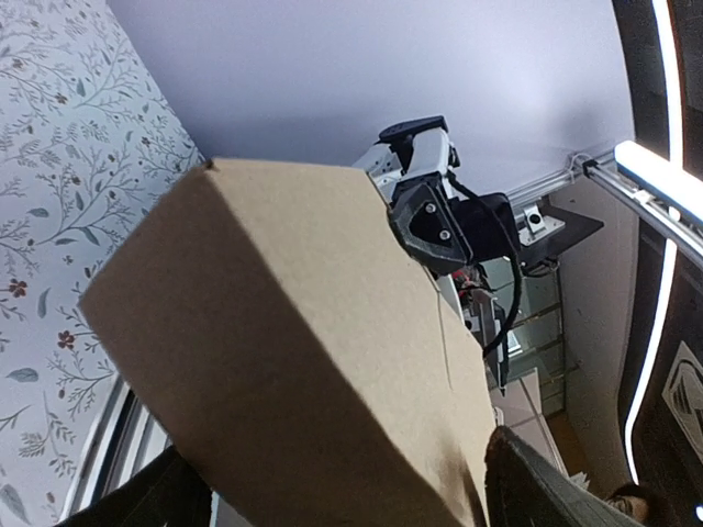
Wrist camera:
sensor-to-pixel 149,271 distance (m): 0.06
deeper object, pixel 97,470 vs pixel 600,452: pixel 600,452
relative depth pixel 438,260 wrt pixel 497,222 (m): -0.08
